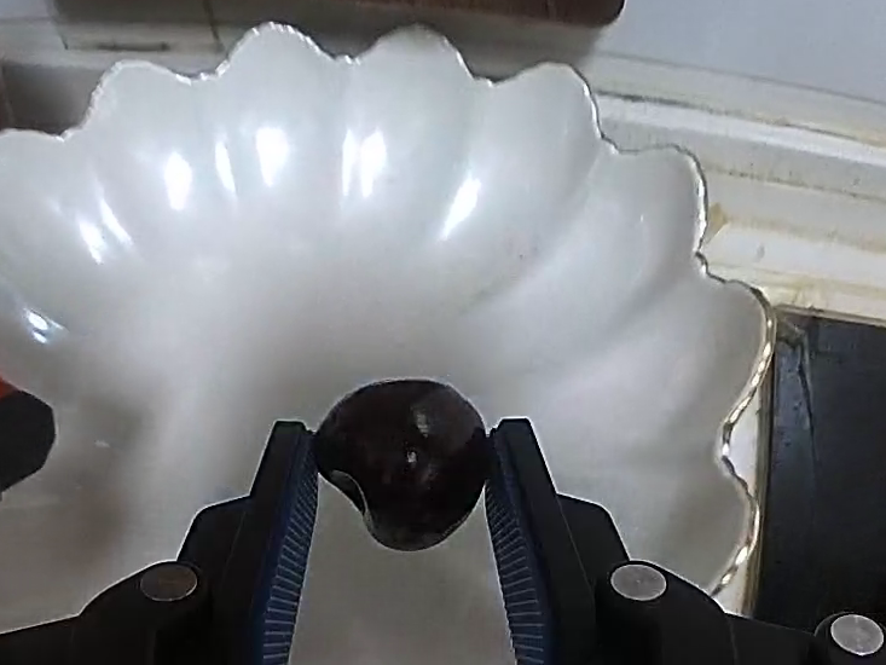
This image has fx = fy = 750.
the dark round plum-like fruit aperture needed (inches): 1
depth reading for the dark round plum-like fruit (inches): 4
